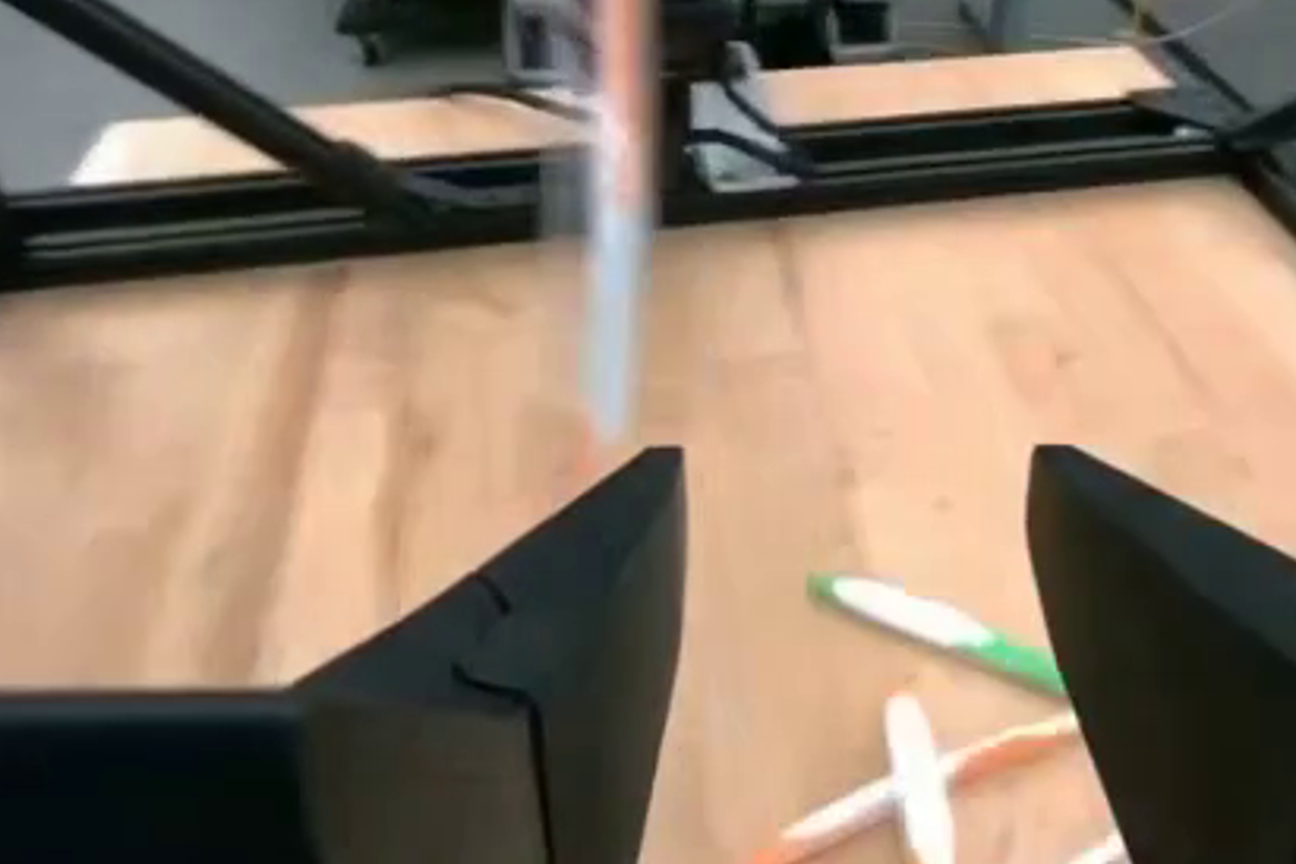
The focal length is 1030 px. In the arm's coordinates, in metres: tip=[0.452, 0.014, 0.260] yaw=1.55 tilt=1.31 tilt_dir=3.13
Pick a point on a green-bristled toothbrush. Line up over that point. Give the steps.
Green-bristled toothbrush: pixel (931, 622)
Where the gripper would land: below the image
Offset right in the image ≈ 0.046 m
Offset up in the image ≈ 0.168 m
Image right, in the arm's axes = (cos(yaw), sin(yaw)) = (cos(1.55), sin(1.55)) = (0.021, 1.000)
Image up, in the arm's axes = (-sin(yaw), cos(yaw)) = (-1.000, 0.021)
Move = offset right · image right + offset up · image up = 0.046 · (0.021, 1.000) + 0.168 · (-1.000, 0.021) = (-0.167, 0.050) m
Goal = tip + move = (0.452, 0.014) + (-0.167, 0.050) = (0.285, 0.064) m
Distance to move = √((-0.167)² + 0.050²) = 0.174 m
Lined up before moving (within 0.02 m)? 0.174 ≥ 0.02, so no
